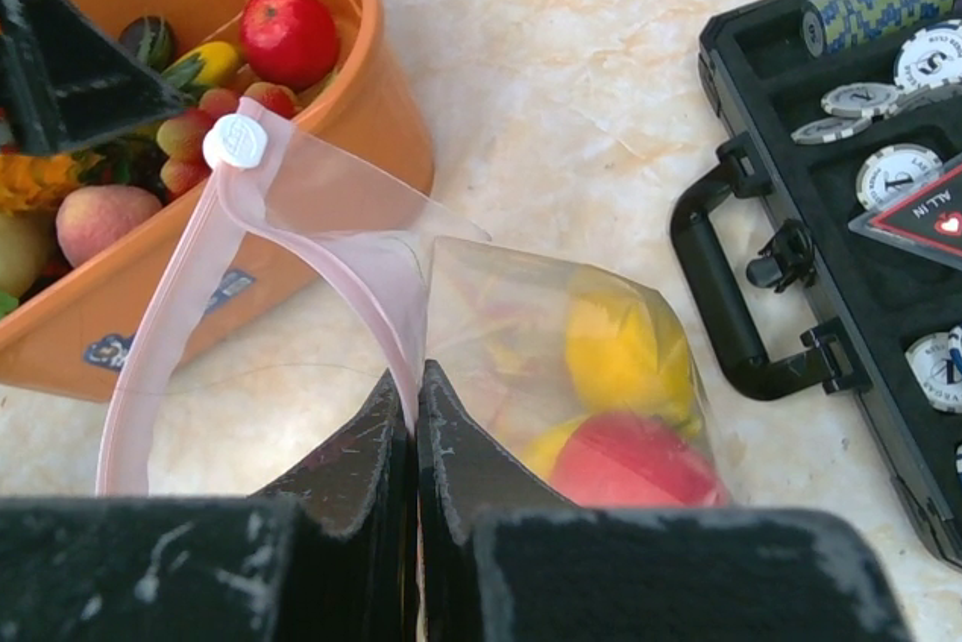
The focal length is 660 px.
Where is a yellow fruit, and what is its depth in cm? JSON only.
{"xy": [0, 182], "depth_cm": 42.8}
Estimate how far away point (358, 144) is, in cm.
38.1
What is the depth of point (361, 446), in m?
0.095
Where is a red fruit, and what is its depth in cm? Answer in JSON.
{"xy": [179, 137], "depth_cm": 42.1}
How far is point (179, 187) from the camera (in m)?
0.454
